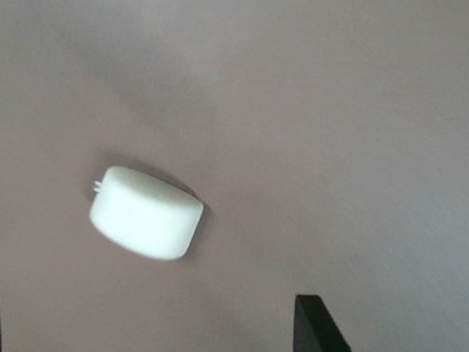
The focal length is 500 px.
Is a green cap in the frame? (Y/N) N
